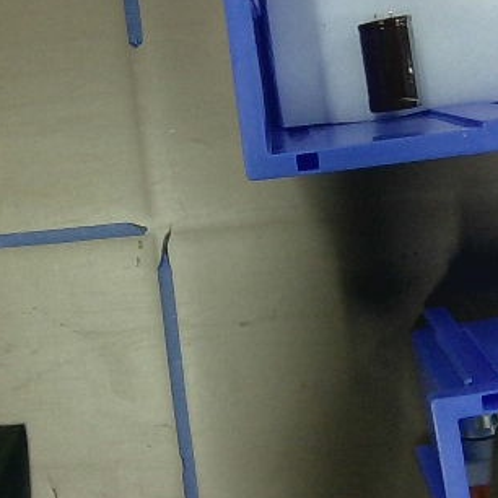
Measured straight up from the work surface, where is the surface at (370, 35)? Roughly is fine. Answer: 4 cm.
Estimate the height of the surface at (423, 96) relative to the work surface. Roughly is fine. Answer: 2 cm.
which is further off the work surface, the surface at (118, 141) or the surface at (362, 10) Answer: The surface at (362, 10).
